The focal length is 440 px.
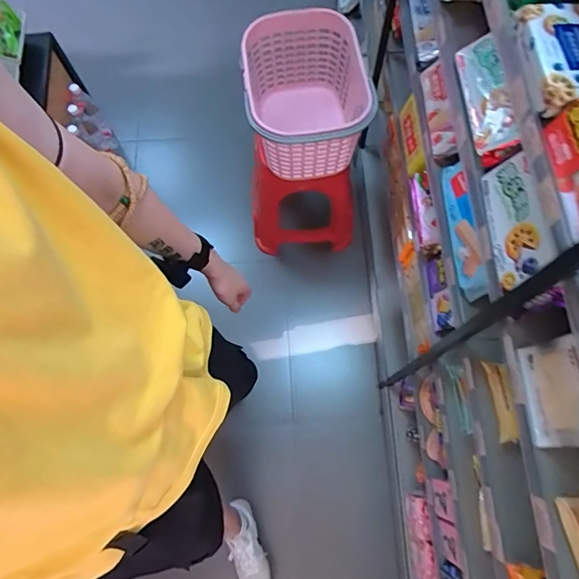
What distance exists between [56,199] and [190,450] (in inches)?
12.83

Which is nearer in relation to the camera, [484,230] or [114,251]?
[114,251]

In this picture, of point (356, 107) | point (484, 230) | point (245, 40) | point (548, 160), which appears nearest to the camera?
point (548, 160)

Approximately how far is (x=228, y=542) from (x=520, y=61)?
137.1 cm

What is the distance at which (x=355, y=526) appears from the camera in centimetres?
155.4

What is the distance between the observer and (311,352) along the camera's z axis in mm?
1626

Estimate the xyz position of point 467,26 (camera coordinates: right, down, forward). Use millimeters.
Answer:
(345, -509, 854)

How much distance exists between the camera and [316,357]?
5.302 feet

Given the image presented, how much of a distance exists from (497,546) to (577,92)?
68.2 centimetres

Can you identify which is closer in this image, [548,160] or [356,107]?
[548,160]

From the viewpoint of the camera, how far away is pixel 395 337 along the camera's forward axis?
152.4 centimetres

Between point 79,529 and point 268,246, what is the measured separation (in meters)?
1.380

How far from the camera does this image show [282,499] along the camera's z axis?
1.635m

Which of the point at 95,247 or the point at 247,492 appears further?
the point at 247,492

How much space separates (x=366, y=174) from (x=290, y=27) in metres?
0.617

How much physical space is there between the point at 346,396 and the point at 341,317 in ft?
0.939

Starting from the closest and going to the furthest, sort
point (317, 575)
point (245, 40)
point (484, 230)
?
point (484, 230) → point (245, 40) → point (317, 575)

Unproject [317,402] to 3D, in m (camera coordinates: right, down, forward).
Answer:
(0.102, 0.409, 1.599)

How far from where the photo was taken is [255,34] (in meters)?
1.114

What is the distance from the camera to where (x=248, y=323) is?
1.703 metres

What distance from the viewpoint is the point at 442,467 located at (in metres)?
1.072

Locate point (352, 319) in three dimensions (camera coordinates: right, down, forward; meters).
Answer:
(0.234, 0.110, 1.631)

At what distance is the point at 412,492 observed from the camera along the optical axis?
1291mm
